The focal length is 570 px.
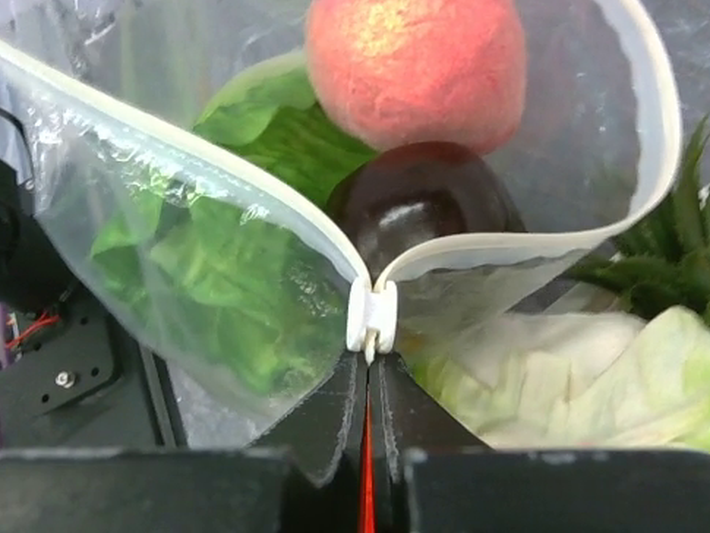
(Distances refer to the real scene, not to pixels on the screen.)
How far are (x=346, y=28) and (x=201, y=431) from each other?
274 mm

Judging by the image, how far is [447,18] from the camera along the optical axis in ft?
0.532

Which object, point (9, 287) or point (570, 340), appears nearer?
point (570, 340)

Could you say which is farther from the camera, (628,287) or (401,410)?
(628,287)

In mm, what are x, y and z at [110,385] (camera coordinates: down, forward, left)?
(80, 390, 164)

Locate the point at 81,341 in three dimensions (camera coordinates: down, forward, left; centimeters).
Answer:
(5.2, 40.1, 18.9)

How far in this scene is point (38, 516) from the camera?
0.032 m

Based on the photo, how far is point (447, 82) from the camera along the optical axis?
167mm

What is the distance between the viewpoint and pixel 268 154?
0.210 meters

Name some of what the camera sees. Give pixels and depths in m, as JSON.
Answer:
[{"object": "zipper", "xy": [374, 314], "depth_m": 0.123}, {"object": "dark fruit", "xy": [425, 196], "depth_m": 0.163}]

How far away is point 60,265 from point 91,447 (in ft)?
0.410

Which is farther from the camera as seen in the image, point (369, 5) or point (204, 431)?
point (204, 431)

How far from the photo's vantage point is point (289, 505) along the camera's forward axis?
3.6 cm

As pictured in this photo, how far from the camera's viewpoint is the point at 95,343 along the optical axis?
1.301 feet

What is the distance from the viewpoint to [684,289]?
0.190 metres

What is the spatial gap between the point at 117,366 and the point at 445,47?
1.053 ft

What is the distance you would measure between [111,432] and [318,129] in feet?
0.896

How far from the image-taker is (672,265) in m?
0.190
